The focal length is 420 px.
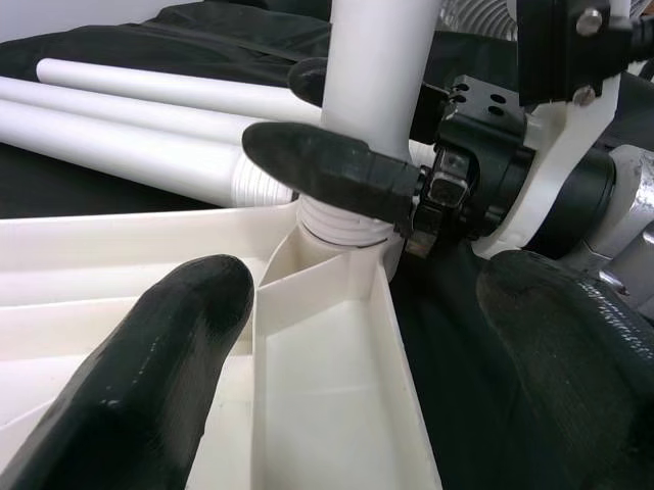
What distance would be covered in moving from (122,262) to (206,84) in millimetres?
181

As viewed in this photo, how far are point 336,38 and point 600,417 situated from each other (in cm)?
13.7

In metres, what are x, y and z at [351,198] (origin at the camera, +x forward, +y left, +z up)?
(0.151, -0.008, 0.017)

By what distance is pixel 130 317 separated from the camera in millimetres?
69

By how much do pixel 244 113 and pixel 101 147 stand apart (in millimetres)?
109

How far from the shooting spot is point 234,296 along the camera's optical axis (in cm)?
8.8

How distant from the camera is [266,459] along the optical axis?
164 millimetres

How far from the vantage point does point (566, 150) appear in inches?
5.17

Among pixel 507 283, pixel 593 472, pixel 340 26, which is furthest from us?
pixel 340 26

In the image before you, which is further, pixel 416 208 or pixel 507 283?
pixel 416 208

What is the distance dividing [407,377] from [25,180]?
32.7 centimetres

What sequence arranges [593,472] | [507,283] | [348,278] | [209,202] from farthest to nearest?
[209,202], [348,278], [507,283], [593,472]

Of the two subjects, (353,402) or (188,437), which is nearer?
(188,437)

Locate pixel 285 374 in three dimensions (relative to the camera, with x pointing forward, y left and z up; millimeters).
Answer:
(191, 20, -60)

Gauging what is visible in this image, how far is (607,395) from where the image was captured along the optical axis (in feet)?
0.20

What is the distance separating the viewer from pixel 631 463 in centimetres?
5.8

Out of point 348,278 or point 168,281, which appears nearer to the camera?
point 168,281

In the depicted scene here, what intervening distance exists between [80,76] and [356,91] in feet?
1.11

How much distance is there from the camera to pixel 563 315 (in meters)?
0.07

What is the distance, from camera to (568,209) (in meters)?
0.15

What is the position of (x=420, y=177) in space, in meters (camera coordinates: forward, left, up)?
(0.149, -0.033, 0.024)

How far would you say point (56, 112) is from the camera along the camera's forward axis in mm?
315

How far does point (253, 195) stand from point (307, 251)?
0.06 m
